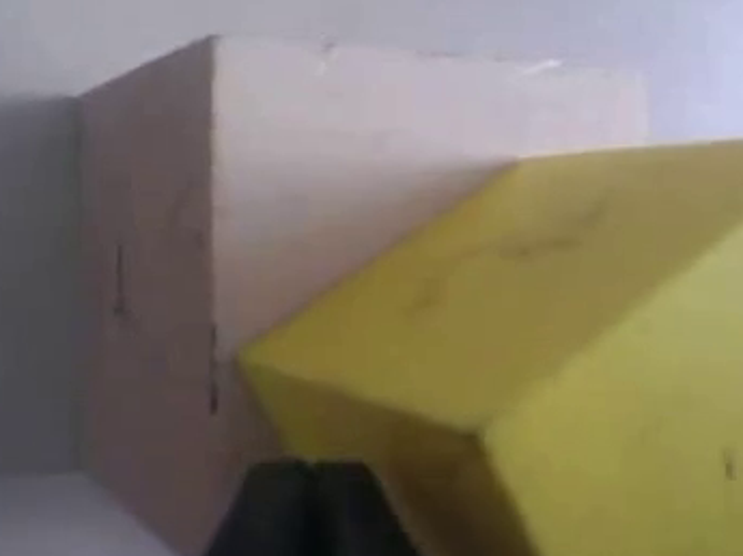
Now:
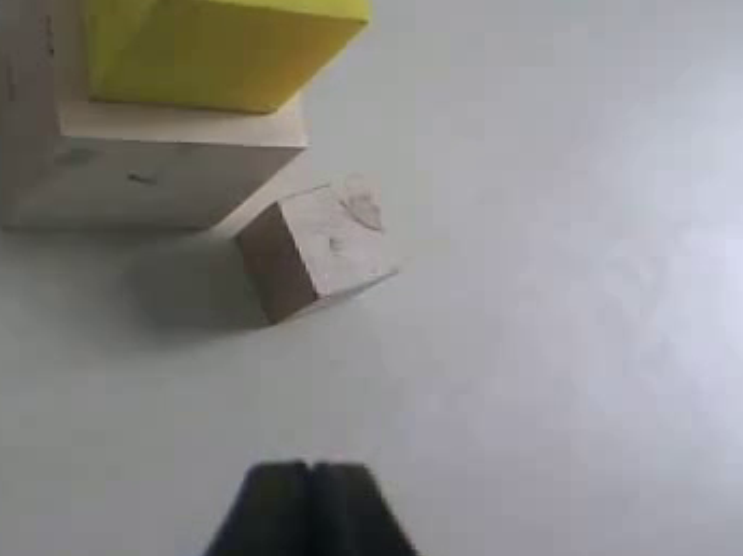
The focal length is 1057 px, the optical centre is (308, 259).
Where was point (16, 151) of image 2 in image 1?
[117, 413]
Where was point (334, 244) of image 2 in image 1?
hidden
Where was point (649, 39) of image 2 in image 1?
out of view
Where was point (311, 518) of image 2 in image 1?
on the gripper
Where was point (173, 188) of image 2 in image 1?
hidden
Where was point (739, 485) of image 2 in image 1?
out of view
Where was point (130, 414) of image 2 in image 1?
out of view
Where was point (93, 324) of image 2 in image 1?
out of view
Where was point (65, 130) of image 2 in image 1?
out of view
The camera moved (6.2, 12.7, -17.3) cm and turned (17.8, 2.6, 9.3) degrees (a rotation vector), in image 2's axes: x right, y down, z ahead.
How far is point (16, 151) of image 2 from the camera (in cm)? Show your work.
Same point in image 1: (117, 413)
Lens distortion: small
With the camera's turn undone = (117, 413) rotated by (-17.8, -2.6, -9.3) degrees = (103, 817)
Shift in y = 817 - 151 = 666 px
Pixels from centre = 817 - 259 = 558 px
Depth = (focal length * move down - pixels from centre * move ahead) / shift = (1057 * 12.7 - 558 * (-17.3)) / 666 = (13423.9 - (-9653.4)) / 666 = 23077.3 / 666 = 34.7 cm
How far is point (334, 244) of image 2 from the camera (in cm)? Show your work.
Same point in image 1: hidden, so can't triangulate
Depth ≈ 38.2 cm
